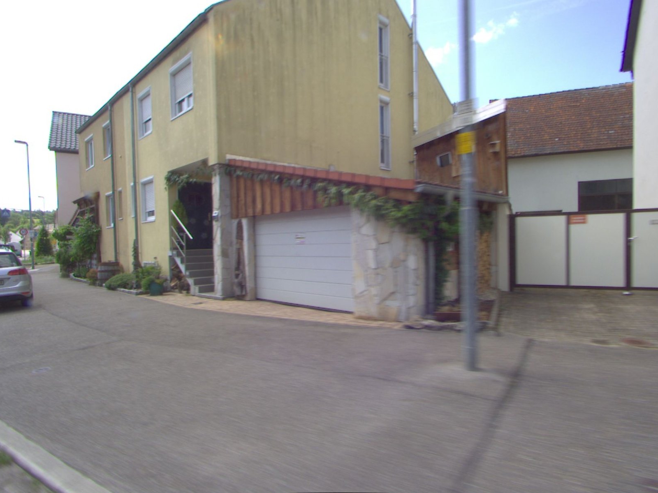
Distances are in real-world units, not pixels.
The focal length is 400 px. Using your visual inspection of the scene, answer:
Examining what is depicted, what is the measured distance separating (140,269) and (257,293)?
14.9 ft

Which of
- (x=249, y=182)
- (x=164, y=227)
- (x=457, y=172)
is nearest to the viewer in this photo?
(x=249, y=182)

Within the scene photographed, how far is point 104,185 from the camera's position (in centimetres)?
1735

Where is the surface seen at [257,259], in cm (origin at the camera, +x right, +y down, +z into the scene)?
(-173, 30, 990)

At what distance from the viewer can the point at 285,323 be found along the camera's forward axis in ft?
23.0

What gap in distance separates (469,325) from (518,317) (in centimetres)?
170

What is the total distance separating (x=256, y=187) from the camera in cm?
934

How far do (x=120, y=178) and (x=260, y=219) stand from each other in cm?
889

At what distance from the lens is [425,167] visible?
12472 mm

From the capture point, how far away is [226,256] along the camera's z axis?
10.2 metres

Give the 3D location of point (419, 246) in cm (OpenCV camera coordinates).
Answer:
(150, 0, 661)

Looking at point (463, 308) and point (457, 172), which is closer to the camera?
point (463, 308)

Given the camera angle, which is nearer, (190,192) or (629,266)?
(629,266)

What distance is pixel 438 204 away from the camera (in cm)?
666

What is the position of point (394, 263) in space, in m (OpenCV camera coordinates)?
(1.10, 0.27, 6.73)

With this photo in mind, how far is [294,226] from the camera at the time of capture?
28.9 ft

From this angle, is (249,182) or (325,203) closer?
(325,203)

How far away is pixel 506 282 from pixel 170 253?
9.46 metres

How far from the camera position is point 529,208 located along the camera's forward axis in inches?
919

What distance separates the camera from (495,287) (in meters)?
9.43

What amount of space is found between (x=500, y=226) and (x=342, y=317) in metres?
4.58

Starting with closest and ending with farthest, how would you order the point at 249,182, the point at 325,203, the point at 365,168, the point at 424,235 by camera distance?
the point at 424,235 → the point at 325,203 → the point at 249,182 → the point at 365,168

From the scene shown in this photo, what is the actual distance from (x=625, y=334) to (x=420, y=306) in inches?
114
